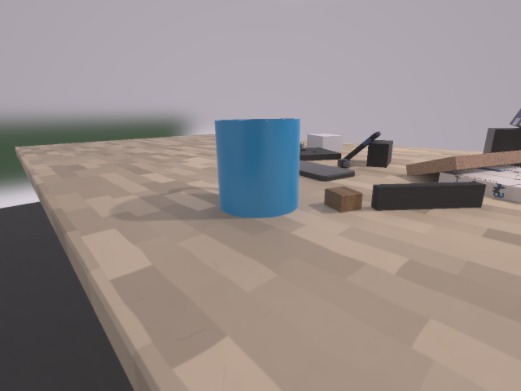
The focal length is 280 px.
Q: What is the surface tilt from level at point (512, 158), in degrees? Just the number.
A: 73
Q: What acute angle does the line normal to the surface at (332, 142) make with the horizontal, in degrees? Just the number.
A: 0
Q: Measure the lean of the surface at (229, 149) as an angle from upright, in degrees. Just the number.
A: 0
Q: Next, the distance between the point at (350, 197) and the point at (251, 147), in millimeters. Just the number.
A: 108
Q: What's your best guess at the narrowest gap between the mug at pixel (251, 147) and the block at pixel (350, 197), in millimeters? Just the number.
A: 27
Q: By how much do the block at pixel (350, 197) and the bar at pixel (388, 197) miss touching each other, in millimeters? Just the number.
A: 13
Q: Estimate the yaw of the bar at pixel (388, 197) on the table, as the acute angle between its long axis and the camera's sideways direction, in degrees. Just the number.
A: 3
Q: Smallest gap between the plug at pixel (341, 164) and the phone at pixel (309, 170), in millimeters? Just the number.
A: 29
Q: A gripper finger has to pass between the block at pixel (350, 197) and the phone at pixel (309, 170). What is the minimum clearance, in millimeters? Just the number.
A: 96
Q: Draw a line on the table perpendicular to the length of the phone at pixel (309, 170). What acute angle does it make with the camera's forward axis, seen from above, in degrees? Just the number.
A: 58
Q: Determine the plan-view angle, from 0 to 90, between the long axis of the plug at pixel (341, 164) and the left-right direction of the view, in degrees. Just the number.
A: 79
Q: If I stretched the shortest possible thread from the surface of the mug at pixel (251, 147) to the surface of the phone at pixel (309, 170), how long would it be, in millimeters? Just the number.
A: 93
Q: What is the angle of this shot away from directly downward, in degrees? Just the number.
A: 74
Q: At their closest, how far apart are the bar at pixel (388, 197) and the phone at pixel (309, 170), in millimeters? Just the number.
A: 116
